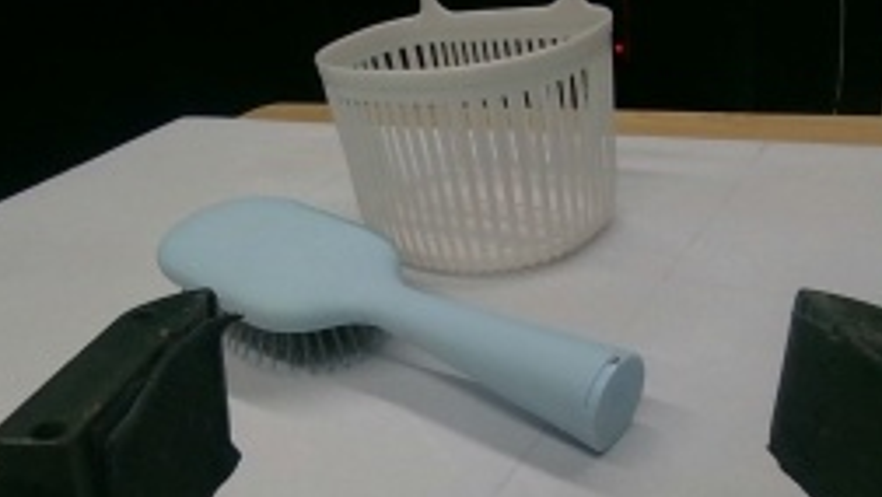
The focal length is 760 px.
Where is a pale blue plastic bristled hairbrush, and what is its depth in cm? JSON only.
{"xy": [299, 271], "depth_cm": 28.6}
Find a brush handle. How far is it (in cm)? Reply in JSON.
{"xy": [568, 376], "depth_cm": 21.8}
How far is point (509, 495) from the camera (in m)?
0.222
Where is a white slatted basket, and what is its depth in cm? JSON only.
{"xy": [470, 92], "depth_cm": 28.2}
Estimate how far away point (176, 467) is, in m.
0.083
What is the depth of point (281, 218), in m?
0.320
